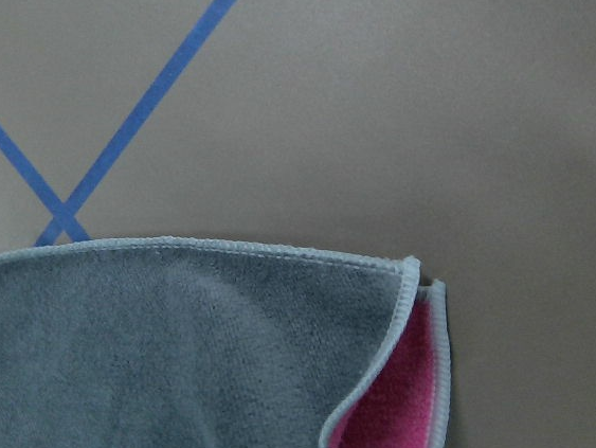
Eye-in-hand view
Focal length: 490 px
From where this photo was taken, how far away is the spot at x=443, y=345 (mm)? 197 mm
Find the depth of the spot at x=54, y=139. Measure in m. 0.269 m
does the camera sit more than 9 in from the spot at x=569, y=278 no
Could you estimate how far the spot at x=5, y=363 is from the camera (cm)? 26.7 cm
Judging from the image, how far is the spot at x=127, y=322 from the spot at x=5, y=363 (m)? 0.086 m
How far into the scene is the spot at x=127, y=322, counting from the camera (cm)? 24.1 cm
